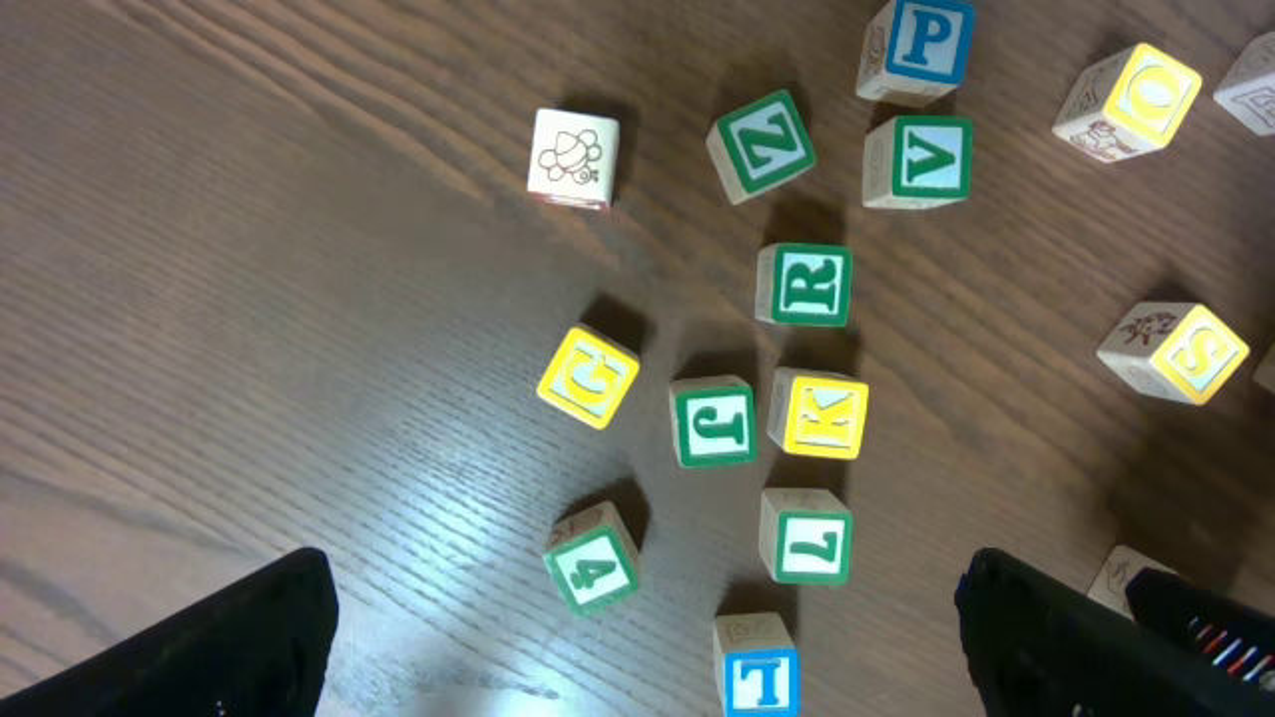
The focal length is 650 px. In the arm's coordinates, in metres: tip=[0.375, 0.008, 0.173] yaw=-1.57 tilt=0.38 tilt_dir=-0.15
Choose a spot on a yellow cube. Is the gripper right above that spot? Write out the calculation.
Yellow cube: at (590, 375)
Going straight down, the gripper lands at: (616, 415)
Offset right in the image ~ -0.009 m
Offset up in the image ~ 0.015 m
Image right, in the arm's axes = (cos(yaw), sin(yaw)) = (cos(-1.57), sin(-1.57)) = (0.001, -1.000)
Image up, in the arm's axes = (-sin(yaw), cos(yaw)) = (1.000, 0.001)
Move = offset right * image right + offset up * image up = -0.009 * (0.001, -1.000) + 0.015 * (1.000, 0.001) = (0.015, 0.009) m
Goal = tip + move = (0.375, 0.008) + (0.015, 0.009) = (0.390, 0.017) m
Distance to move = sqrt(0.015**2 + 0.009**2) = 0.017 m
Lined up (within 0.02 m)? 0.017 < 0.02, so yes
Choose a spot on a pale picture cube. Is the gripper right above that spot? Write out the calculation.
Pale picture cube: at (578, 138)
Going straight down, the gripper lands at: (616, 415)
Offset right in the image ~ -0.014 m
Offset up in the image ~ 0.102 m
Image right, in the arm's axes = (cos(yaw), sin(yaw)) = (cos(-1.57), sin(-1.57)) = (0.001, -1.000)
Image up, in the arm's axes = (-sin(yaw), cos(yaw)) = (1.000, 0.001)
Move = offset right * image right + offset up * image up = -0.014 * (0.001, -1.000) + 0.102 * (1.000, 0.001) = (0.102, 0.014) m
Goal = tip + move = (0.375, 0.008) + (0.102, 0.014) = (0.477, 0.022) m
Distance to move = sqrt(0.102**2 + 0.014**2) = 0.103 m
Lined up (within 0.02 m)? 0.103 >= 0.02, so no
